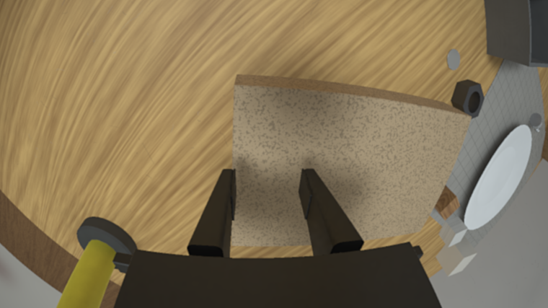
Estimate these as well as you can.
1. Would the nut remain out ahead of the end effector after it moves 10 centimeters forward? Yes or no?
No.
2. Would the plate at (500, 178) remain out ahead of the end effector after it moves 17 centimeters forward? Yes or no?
No.
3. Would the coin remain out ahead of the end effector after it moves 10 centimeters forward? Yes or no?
No.
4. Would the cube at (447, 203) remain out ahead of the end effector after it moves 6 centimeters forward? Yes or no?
No.
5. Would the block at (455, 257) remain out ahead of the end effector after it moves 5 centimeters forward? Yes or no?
No.
